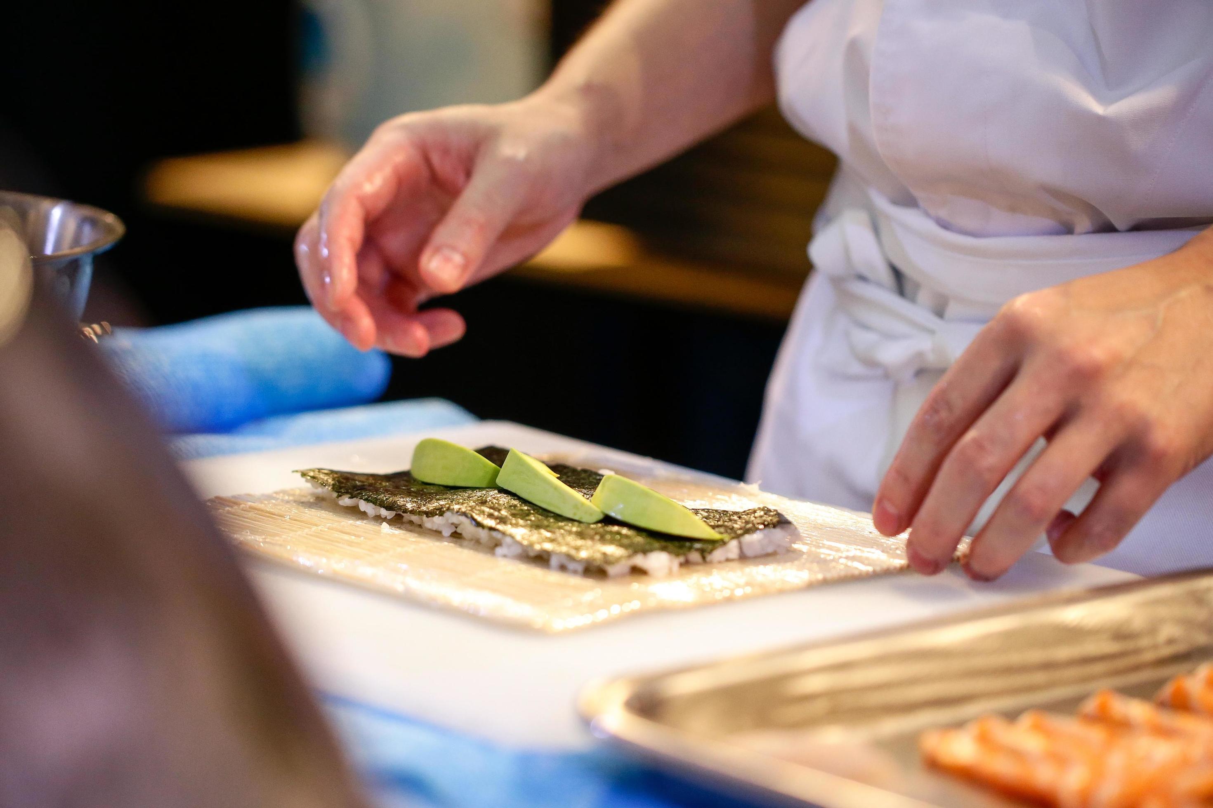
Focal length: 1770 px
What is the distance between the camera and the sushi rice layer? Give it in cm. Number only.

69.1

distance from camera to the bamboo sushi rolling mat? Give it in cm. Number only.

64.9

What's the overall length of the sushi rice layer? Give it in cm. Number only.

19.4

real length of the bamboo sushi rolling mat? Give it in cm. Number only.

26.1

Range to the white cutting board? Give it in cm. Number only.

58.5

